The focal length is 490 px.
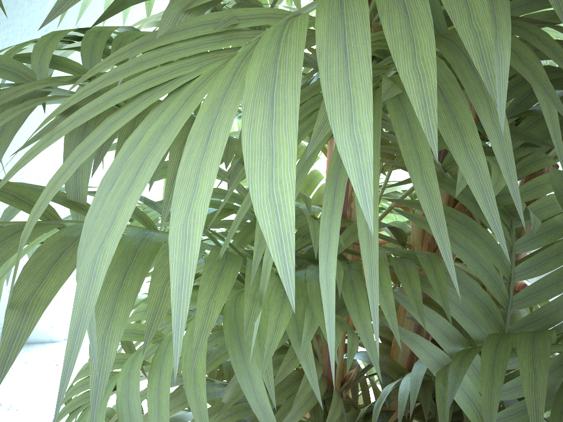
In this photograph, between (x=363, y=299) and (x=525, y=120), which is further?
(x=525, y=120)

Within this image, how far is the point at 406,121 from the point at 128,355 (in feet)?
0.66

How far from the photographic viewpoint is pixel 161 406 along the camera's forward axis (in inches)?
8.8

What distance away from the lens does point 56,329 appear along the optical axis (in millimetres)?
2039

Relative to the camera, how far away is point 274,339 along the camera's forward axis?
0.23m

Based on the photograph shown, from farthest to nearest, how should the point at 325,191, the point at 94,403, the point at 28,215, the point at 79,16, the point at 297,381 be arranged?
the point at 28,215 > the point at 79,16 > the point at 297,381 > the point at 325,191 > the point at 94,403

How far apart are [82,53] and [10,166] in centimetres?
125

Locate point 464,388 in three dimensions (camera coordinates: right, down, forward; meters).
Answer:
(0.11, 0.11, 0.30)

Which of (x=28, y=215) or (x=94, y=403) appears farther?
(x=28, y=215)

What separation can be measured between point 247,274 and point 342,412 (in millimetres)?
207

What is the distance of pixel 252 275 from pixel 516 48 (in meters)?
0.15

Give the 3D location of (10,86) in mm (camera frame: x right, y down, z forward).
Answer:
(-121, -56, 218)

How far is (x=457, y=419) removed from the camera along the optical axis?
1.25 ft

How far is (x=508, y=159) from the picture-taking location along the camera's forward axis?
193 millimetres

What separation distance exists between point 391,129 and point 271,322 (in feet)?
0.58

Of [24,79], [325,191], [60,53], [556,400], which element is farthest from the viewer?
[556,400]

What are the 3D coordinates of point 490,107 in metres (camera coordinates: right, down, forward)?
(0.09, -0.04, 0.20)

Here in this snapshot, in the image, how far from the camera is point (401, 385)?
325 millimetres

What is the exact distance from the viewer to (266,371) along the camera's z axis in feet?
0.75

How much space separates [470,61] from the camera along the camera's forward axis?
21 cm

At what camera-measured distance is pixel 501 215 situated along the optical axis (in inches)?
13.0

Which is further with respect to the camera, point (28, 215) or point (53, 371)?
point (53, 371)

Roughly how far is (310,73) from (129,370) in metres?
0.18
